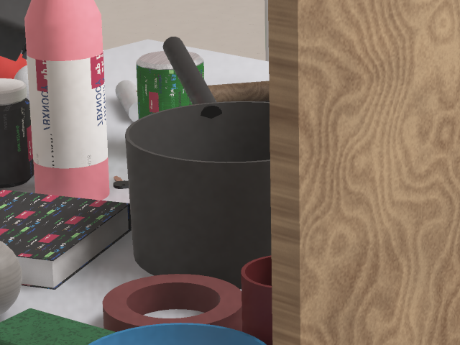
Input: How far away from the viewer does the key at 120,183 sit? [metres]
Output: 1.60 meters.
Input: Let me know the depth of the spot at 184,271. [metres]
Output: 1.32 meters.
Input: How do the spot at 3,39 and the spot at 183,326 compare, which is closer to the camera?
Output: The spot at 183,326.
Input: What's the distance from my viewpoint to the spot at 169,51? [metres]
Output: 1.59 meters.
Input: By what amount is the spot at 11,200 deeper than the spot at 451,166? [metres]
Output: 0.56 meters.
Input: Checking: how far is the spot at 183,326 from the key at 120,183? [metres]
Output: 0.47 meters.
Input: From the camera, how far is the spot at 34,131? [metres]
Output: 1.53 meters.
